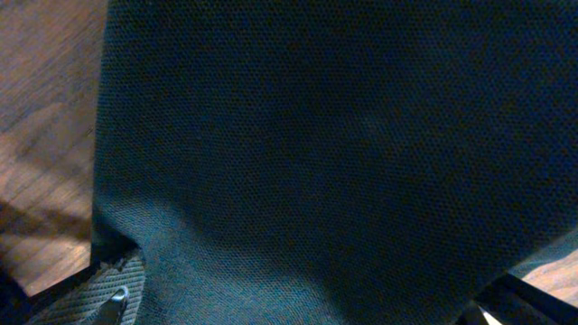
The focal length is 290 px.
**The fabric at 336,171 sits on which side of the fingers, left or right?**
Right.

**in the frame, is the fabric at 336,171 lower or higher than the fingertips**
Higher.

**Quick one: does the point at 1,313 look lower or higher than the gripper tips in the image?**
Lower.

